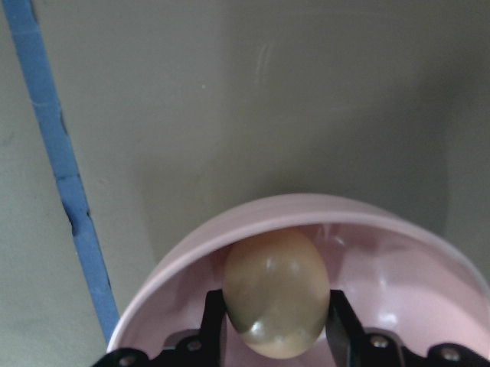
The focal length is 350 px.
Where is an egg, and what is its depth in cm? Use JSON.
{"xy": [276, 286], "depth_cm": 13.2}
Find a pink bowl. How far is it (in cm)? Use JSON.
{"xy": [409, 284], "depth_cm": 14.2}
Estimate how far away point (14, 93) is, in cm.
12.9
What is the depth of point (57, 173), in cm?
14.2
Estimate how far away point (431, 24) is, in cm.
13.1
